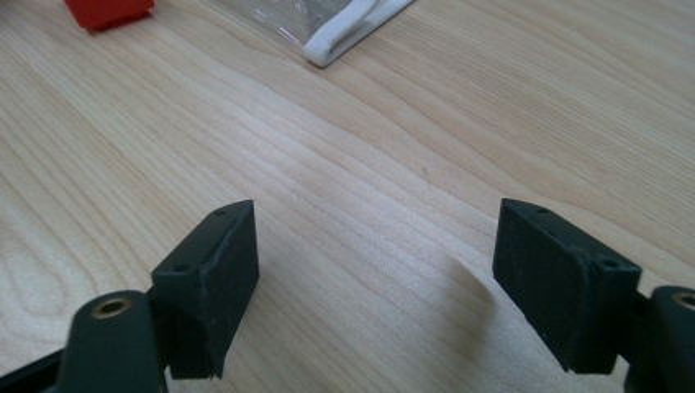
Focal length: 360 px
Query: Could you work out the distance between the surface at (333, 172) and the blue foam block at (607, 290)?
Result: No blue foam block in view, so I can't say.
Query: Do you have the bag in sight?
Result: Yes.
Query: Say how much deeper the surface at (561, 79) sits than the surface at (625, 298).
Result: About 10.3 centimeters.
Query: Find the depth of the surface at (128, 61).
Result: About 14.5 centimeters.
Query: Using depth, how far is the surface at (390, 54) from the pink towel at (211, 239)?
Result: I can't answer that: there isn't a pink towel in the photo.
